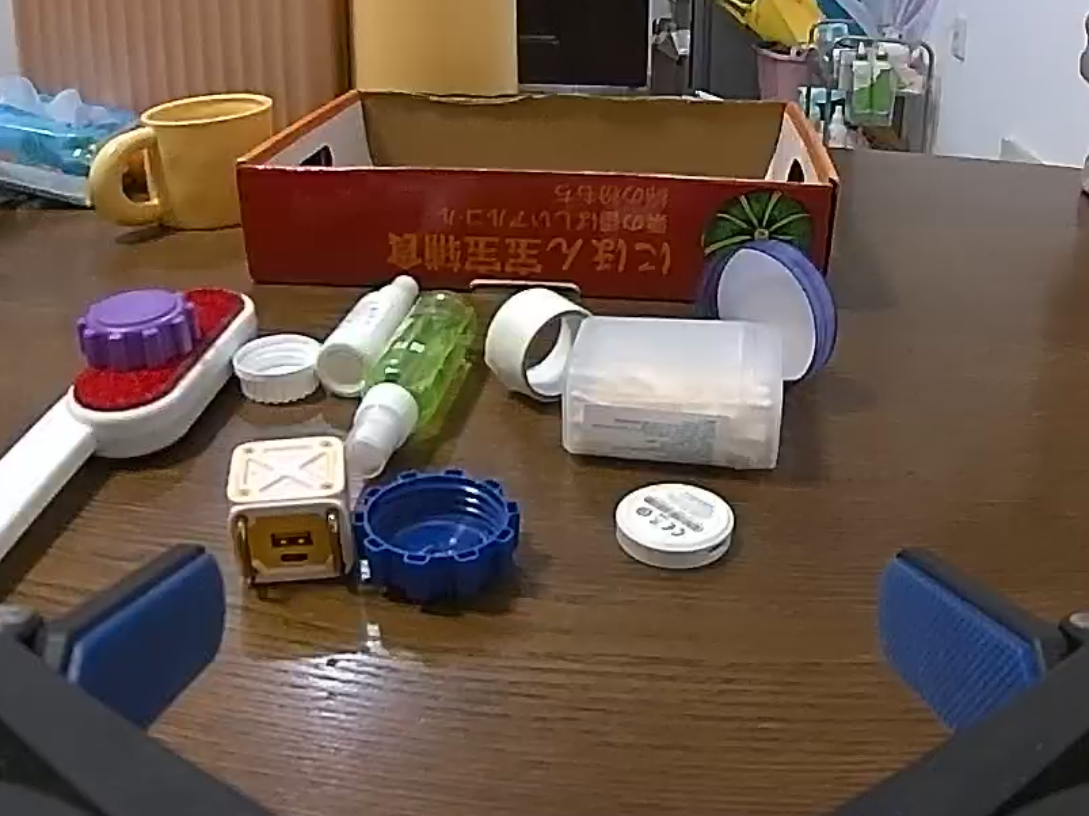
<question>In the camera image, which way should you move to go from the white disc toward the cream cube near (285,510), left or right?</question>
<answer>Left.</answer>
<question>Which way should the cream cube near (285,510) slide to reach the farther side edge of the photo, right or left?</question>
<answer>Right.</answer>
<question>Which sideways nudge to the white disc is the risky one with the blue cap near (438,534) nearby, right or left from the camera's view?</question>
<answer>Left.</answer>
